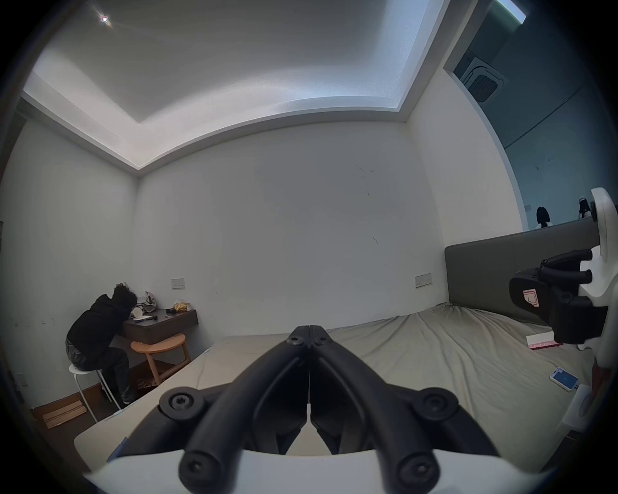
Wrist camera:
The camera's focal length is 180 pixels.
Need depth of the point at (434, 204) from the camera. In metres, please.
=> Approximately 1.418 metres.
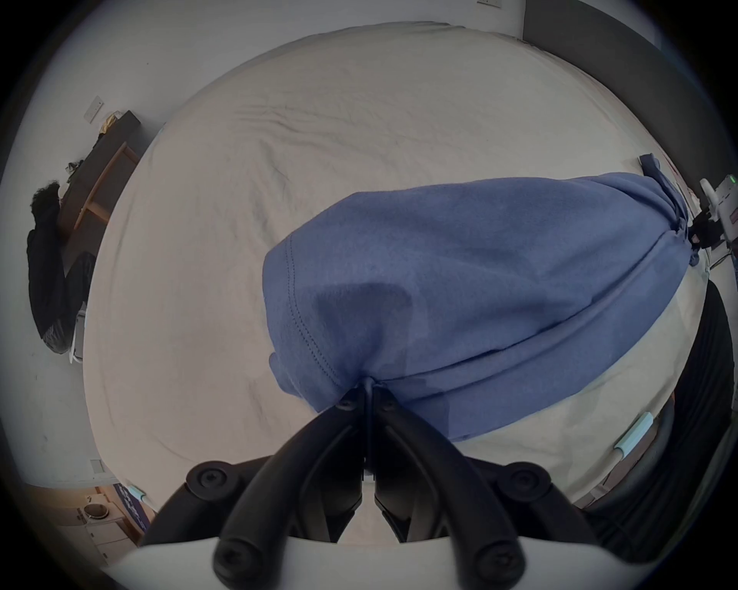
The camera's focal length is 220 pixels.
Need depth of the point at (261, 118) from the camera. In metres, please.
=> Approximately 0.213 metres.
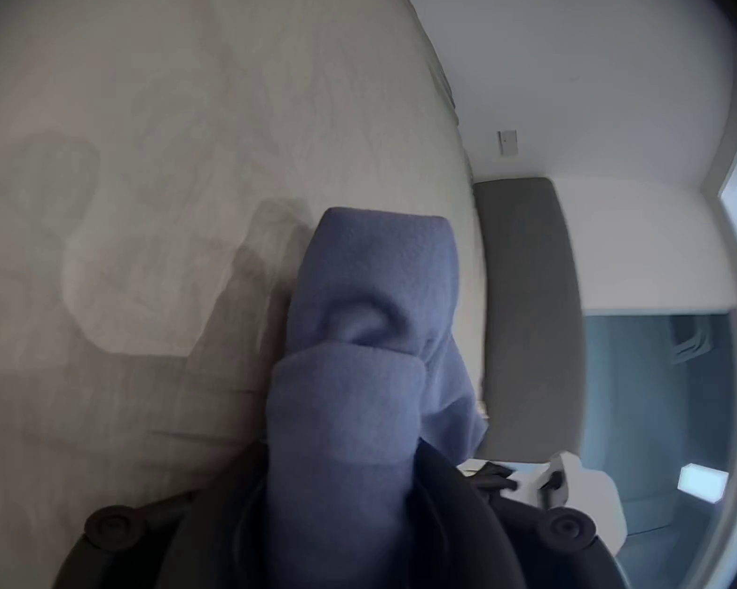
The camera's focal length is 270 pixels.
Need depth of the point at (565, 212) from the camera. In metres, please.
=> Approximately 1.226 metres.
